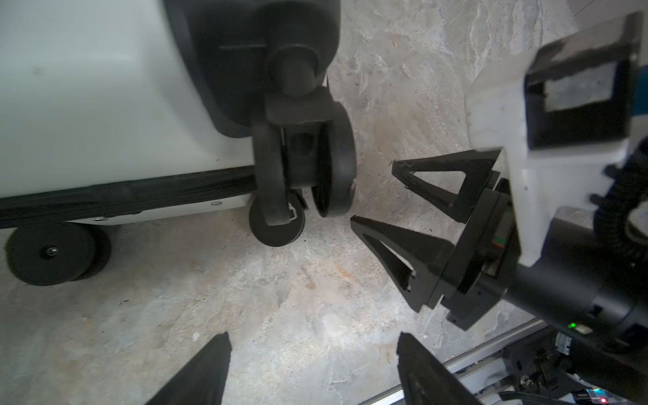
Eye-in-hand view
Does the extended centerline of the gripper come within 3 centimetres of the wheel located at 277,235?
no
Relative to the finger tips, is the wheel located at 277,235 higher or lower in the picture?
higher
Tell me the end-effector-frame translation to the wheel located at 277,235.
left: 3.8 centimetres; down: 4.8 centimetres; forward: 15.9 centimetres
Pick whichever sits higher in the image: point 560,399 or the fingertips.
the fingertips
